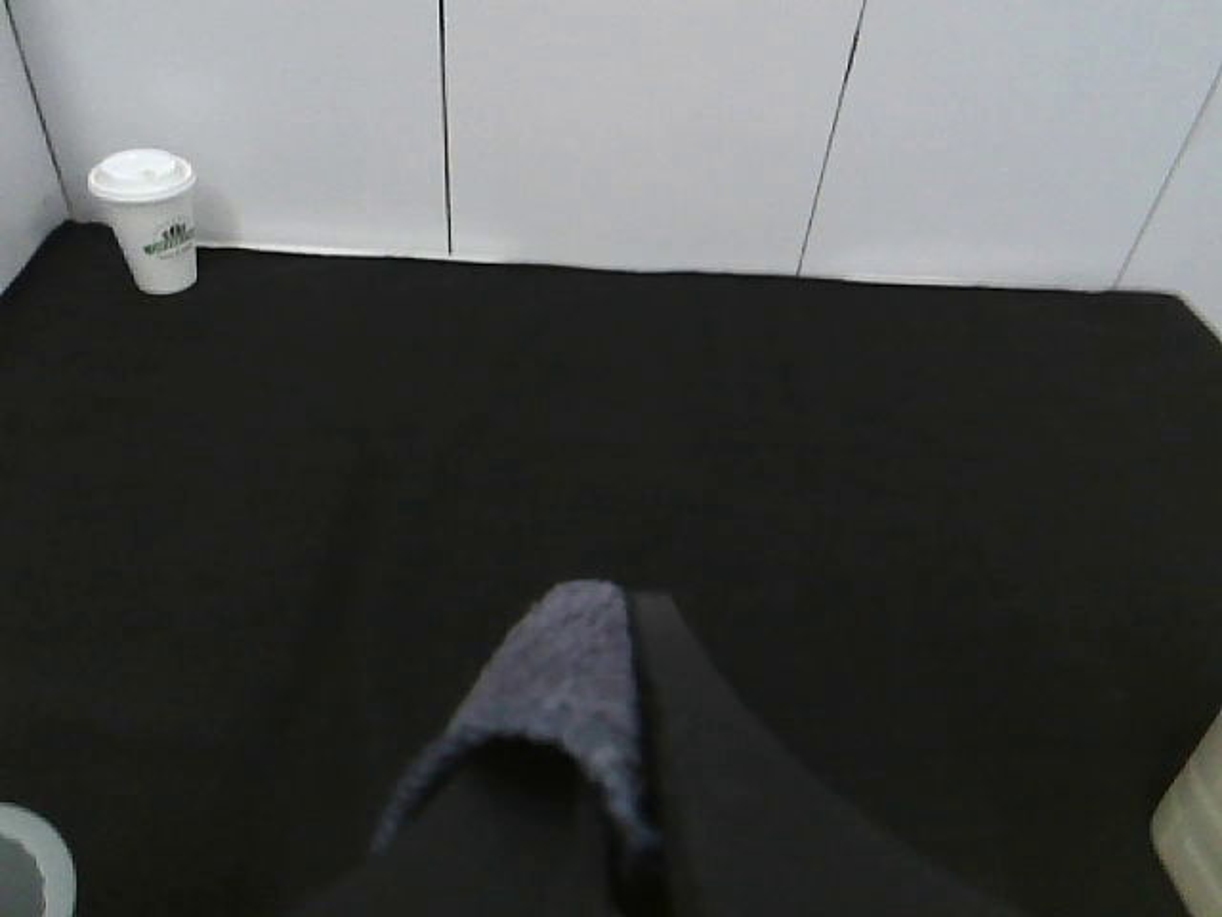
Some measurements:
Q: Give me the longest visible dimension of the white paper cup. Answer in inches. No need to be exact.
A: 5 inches
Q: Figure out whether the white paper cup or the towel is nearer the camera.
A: The towel
